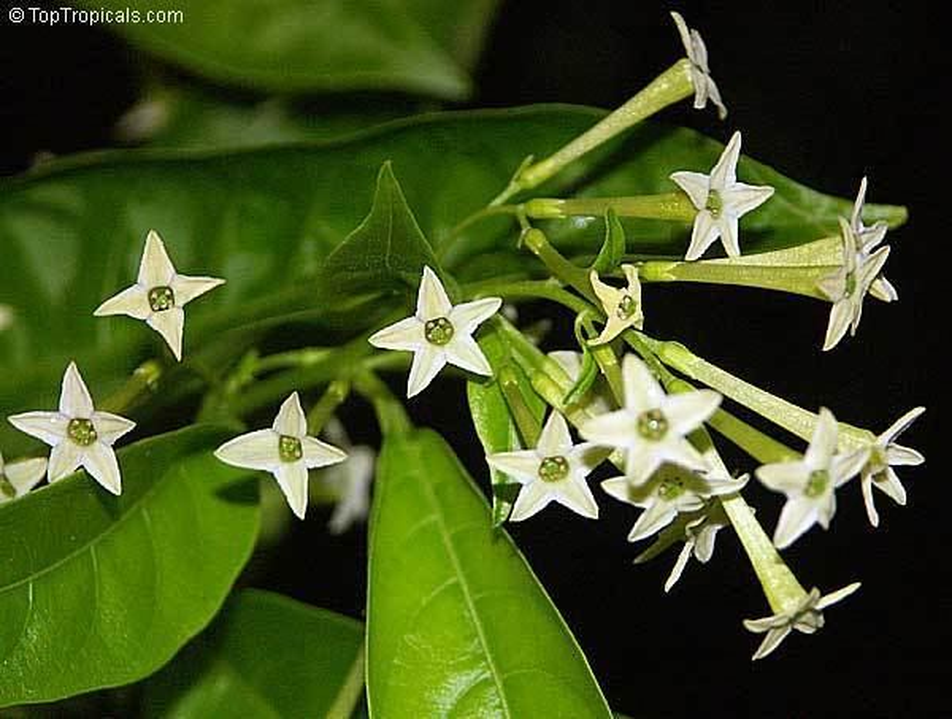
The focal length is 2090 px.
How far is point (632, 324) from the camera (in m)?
0.174
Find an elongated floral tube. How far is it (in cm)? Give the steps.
Position in the image: (608, 127)
Edges: (491, 203), (690, 72)
Span in pixels = sqrt((690 - 491)^2 + (203 - 72)^2) = 238 px
Physical span ≈ 2.2 cm
Depth = focal length * physical span / span in pixels = 2090 * 2.2 / 238 = 19.3 cm
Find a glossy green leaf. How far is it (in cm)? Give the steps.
Position in the image: (502, 416)
Edges: (497, 332), (505, 519)
Span in pixels = sqrt((505 - 497)^2 + (519 - 332)^2) = 187 px
Physical span ≈ 1.6 cm
Depth = focal length * physical span / span in pixels = 2090 * 1.6 / 187 = 17.9 cm
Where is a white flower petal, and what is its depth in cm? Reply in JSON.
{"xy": [251, 451], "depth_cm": 18.1}
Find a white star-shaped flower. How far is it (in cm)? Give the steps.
Position in the image: (652, 424)
Edges: (579, 429), (713, 413)
Span in pixels = sqrt((713 - 579)^2 + (429 - 413)^2) = 135 px
Physical span ≈ 1.0 cm
Depth = focal length * physical span / span in pixels = 2090 * 1.0 / 135 = 15.5 cm
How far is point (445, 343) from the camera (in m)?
0.176
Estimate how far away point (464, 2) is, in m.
0.242
